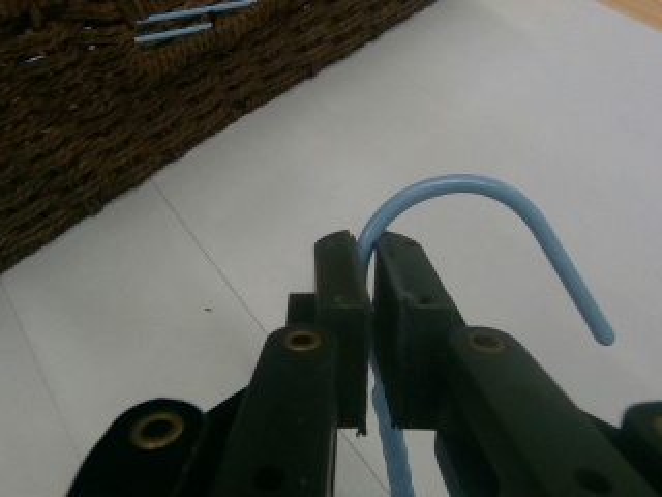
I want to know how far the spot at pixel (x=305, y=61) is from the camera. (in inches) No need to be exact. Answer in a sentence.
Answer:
Along the camera's viewing axis, the spot at pixel (x=305, y=61) is 10 inches out.
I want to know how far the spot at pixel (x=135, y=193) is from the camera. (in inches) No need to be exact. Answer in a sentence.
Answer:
Along the camera's viewing axis, the spot at pixel (x=135, y=193) is 10 inches out.
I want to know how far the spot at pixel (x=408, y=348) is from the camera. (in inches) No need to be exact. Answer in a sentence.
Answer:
Along the camera's viewing axis, the spot at pixel (x=408, y=348) is 3 inches out.
